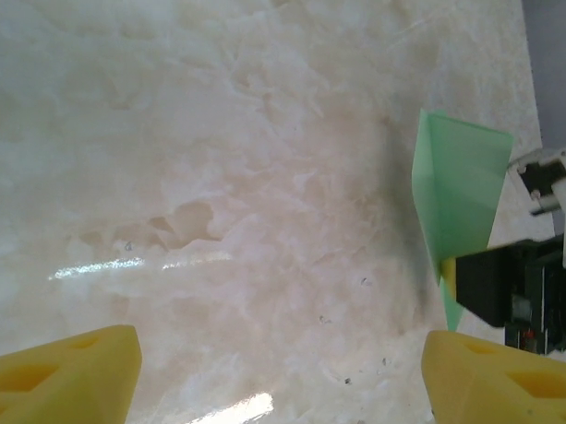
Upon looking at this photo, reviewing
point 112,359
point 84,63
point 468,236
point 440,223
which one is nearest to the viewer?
point 112,359

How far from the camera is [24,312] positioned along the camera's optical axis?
16.9cm

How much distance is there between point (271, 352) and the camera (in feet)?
0.806

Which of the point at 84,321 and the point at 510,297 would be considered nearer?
the point at 84,321

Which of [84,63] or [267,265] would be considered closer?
[84,63]

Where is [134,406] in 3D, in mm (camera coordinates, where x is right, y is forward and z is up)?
(-80, 193, -105)

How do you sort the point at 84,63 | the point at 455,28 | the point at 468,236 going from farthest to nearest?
the point at 455,28 > the point at 468,236 > the point at 84,63

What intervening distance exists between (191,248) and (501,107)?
1.565ft

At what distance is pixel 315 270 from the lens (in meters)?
0.274

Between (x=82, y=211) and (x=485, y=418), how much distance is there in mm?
190

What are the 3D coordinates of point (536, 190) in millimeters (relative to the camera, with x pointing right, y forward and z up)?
(159, 226, 14)

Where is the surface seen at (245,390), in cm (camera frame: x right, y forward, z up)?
(-2.4, 23.1, -11.5)

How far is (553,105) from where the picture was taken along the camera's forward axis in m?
0.622

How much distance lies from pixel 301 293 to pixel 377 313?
84mm

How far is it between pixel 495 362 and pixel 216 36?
243mm

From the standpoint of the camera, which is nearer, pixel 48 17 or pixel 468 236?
pixel 48 17

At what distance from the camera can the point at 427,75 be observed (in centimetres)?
39.2

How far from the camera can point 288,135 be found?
272mm

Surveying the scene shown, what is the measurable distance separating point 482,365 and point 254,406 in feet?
0.651

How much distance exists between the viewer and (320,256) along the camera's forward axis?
0.279 metres

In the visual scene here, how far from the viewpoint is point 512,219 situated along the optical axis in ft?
1.569

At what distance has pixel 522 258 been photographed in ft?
0.768

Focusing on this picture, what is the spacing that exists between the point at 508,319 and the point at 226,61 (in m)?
0.252
